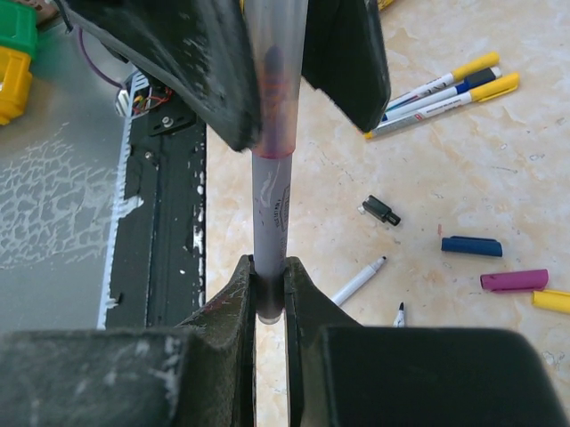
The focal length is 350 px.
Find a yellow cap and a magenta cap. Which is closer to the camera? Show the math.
Yellow cap: at (490, 60), depth: about 32.0 cm
Magenta cap: at (529, 280), depth: about 24.2 cm
Compare the depths: 24.2 < 32.0
Closer: magenta cap
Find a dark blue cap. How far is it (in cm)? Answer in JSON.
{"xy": [456, 244], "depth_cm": 26.9}
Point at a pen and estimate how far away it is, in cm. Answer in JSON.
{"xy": [508, 84], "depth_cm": 30.4}
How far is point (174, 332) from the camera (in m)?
0.034
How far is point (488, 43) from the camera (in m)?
0.338
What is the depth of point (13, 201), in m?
0.510
